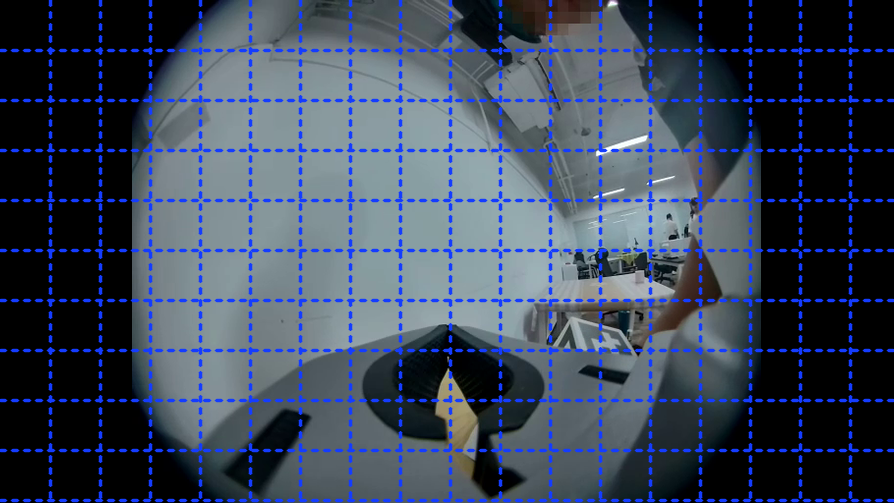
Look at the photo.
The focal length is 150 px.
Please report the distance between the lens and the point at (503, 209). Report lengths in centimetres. 108.1
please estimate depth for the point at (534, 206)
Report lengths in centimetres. 178.0
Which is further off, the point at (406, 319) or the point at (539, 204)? point at (539, 204)
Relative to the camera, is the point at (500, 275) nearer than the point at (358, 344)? no
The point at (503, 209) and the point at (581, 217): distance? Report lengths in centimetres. 673.5
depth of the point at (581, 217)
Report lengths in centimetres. 501.7
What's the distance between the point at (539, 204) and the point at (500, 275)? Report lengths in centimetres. 181.1
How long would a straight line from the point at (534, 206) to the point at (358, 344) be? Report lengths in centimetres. 219.8
